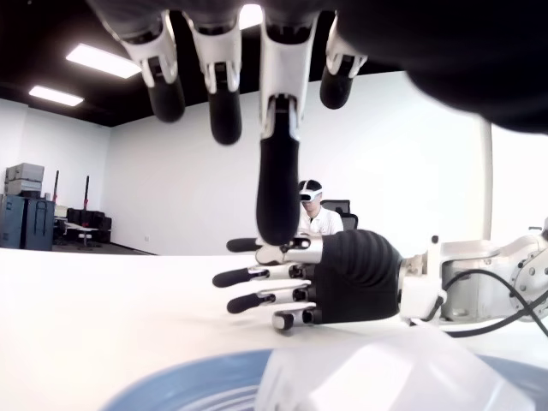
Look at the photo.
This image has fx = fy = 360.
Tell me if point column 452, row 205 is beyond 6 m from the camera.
no
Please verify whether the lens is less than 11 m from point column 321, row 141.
yes
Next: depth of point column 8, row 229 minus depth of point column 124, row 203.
-2.65 m
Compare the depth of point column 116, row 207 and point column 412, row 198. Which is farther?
point column 116, row 207
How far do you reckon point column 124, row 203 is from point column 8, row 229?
2.74 m
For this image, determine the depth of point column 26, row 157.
5.07 m
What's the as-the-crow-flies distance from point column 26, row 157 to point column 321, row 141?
5.02 m
